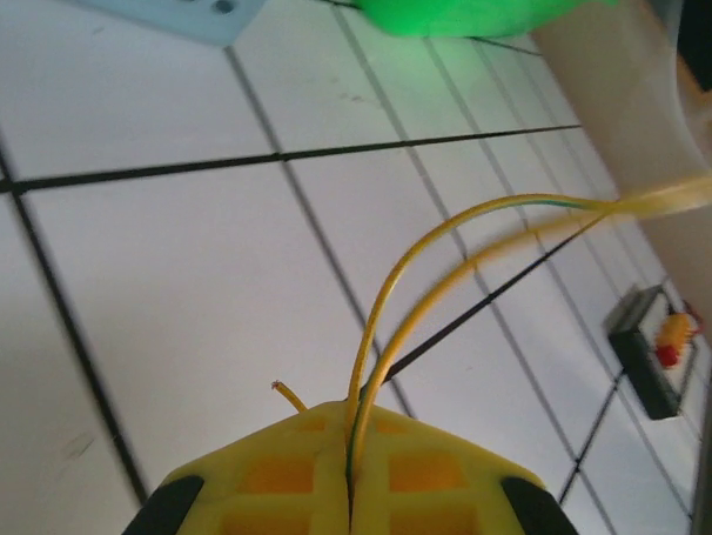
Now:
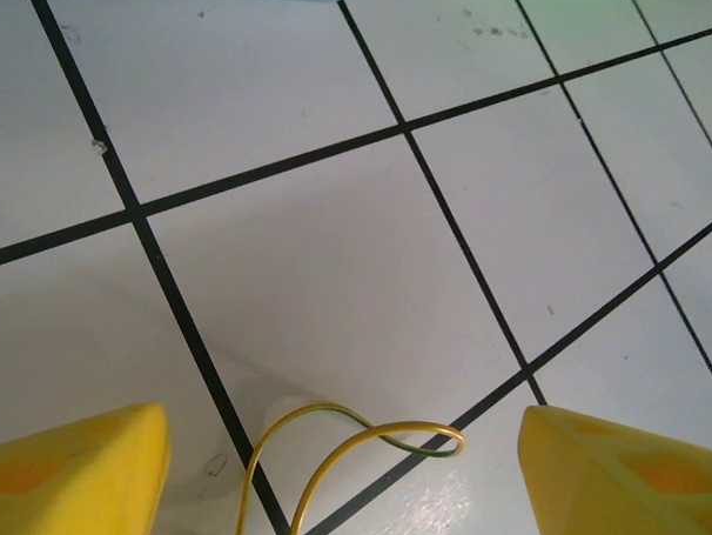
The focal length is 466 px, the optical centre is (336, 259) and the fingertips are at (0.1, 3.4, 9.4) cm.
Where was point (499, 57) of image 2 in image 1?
[360, 118]
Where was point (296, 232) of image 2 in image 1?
[178, 228]
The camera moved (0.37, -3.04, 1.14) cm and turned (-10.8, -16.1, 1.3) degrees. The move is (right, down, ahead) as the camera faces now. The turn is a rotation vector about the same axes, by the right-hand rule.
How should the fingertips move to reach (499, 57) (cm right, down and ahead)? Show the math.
Match in image 1: (360, 118)
Lens distortion: small
With the camera's turn undone = (360, 118) rotated by (10.8, 16.1, -1.3) degrees = (500, 0)
Disparity in y = 0 - 57 = -57 px
Pixels from centre = 0 - 259 = -259 px
Depth = (focal length × move down - pixels from centre × move ahead) / disparity = (466 × (-3.04) - (-259) × 1.14) / (-57) = (-1416.64 - (-295.26)) / (-57) = -1121.38 / (-57) = 19.7 cm
Right of the camera ≈ 7.0 cm
Down from the camera ≈ -8.6 cm
Offset = (right, down, depth) - fingertips = (7.0, -8.6, 19.7) - (0.1, 3.4, 9.4) = (6.9, -12.0, 10.3) cm
Between the fingers? no
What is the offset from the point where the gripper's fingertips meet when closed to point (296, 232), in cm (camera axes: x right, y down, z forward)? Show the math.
Match in image 1: (178, 228)
Lens distortion: small
With the camera's turn undone = (178, 228) rotated by (10.8, 16.1, -1.3) degrees = (311, 143)
Disparity in y = 143 - 232 = -89 px
Pixels from centre = 143 - 259 = -116 px
Depth = (focal length × move down - pixels from centre × move ahead) / disparity = (466 × (-3.04) - (-116) × 1.14) / (-89) = (-1416.64 - (-132.24)) / (-89) = -1284.4 / (-89) = 14.4 cm
Right of the camera = (x - centre x) × depth / focal length = (296 - 336) × 14.4 / 466 = -1.2 cm
Down from the camera = (y - centre y) × depth / focal length = (232 - 259) × 14.4 / 466 = -0.8 cm
Offset = (right, down, depth) - fingertips = (-1.2, -0.8, 14.4) - (0.1, 3.4, 9.4) = (-1.3, -4.2, 5.0) cm
Between the fingers? no
